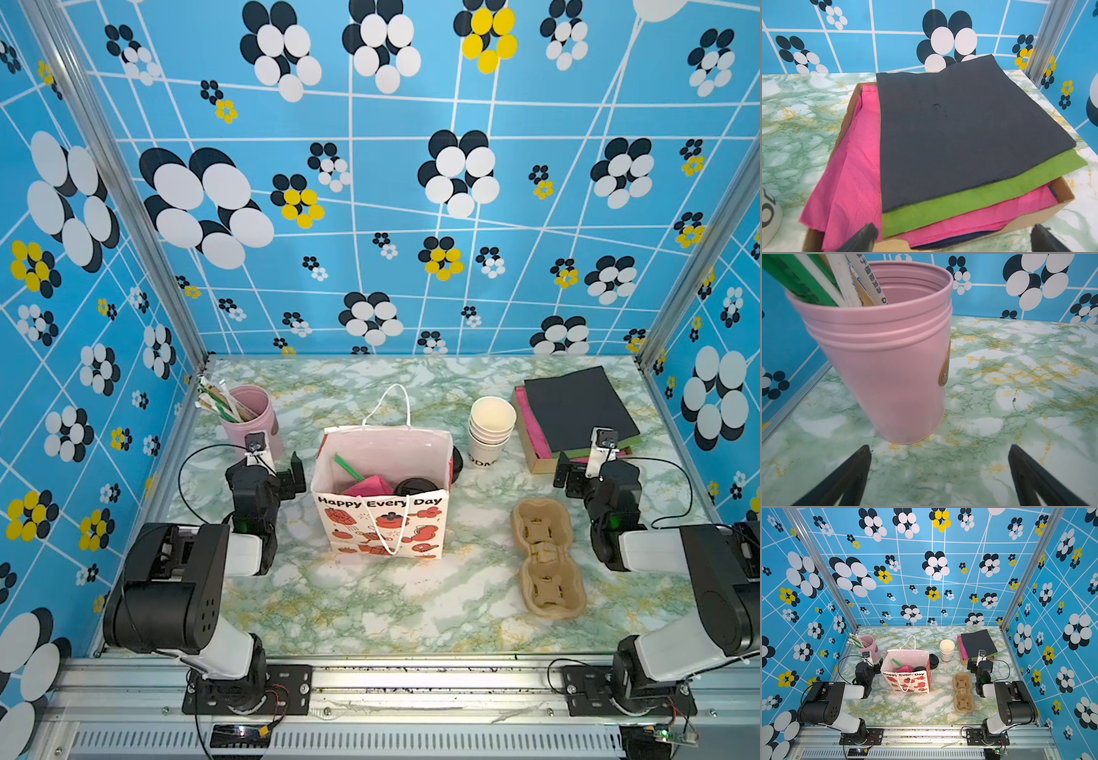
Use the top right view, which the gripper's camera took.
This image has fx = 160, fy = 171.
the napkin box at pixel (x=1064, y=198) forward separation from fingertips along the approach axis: 47 mm
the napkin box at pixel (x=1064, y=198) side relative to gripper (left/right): right
